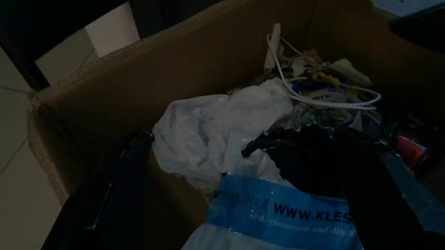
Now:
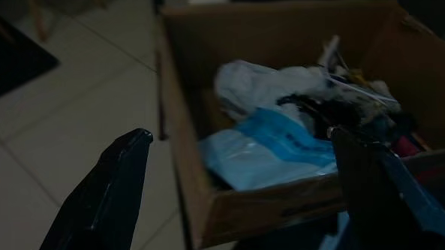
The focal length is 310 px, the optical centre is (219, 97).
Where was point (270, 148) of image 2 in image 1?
[261, 236]
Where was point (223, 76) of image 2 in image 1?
[161, 143]
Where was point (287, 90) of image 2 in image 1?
[249, 132]
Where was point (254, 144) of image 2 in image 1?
[238, 236]
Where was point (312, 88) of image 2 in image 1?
[279, 117]
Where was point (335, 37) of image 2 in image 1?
[276, 25]
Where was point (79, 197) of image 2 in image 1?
on the gripper
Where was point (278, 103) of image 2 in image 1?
[244, 154]
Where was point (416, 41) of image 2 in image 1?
[370, 4]
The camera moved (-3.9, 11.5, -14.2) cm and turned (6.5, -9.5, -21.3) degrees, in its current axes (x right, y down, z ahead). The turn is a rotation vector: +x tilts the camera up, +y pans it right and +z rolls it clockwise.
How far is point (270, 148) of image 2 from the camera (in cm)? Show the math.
Match in image 1: (261, 236)
Lens distortion: small
With the camera's turn undone = (261, 236) rotated by (-6.5, 9.5, 21.3) degrees = (252, 300)
Shift in y = 300 − 148 = 152 px
Pixels from centre = 300 − 97 = 203 px
Depth = (focal length × move down − pixels from centre × move ahead) / shift = (310 × 11.5 − 203 × (-14.2)) / 152 = (3565 − (-2882.6)) / 152 = 6447.6 / 152 = 42.4 cm
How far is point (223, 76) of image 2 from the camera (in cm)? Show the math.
Match in image 1: (161, 143)
Lens distortion: small
With the camera's turn undone = (161, 143) rotated by (-6.5, 9.5, 21.3) degrees = (192, 163)
Shift in y = 163 − 76 = 87 px
Pixels from centre = 163 − 97 = 66 px
Depth = (focal length × move down − pixels from centre × move ahead) / shift = (310 × 11.5 − 66 × (-14.2)) / 87 = (3565 − (-937.2)) / 87 = 4502.2 / 87 = 51.7 cm
